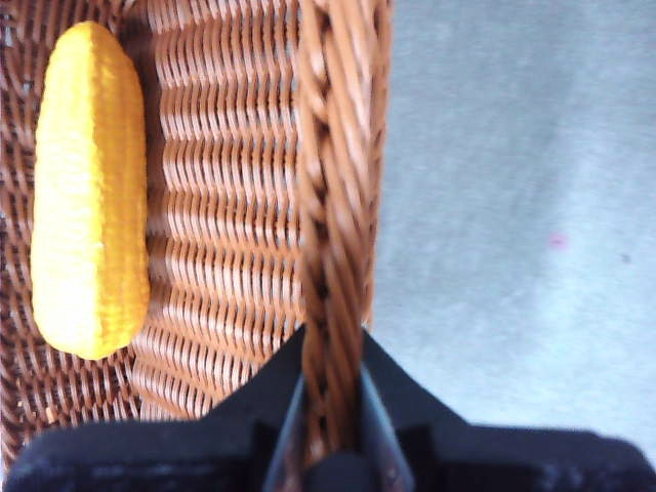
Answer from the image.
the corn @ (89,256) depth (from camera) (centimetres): 19.8
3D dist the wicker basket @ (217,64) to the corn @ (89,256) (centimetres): 9.8
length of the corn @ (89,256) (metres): 0.147
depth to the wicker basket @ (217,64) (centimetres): 19.1
